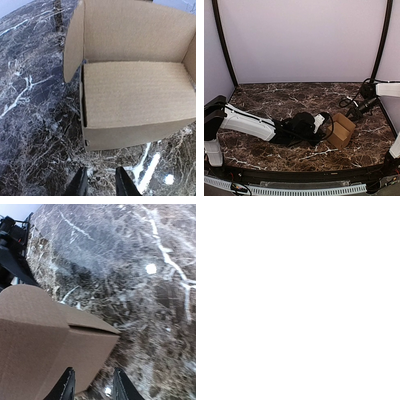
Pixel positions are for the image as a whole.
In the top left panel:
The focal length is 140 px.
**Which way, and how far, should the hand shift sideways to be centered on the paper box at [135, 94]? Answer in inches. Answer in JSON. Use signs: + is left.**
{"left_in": -1.0}

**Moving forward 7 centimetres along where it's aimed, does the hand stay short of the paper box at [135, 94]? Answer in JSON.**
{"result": false}

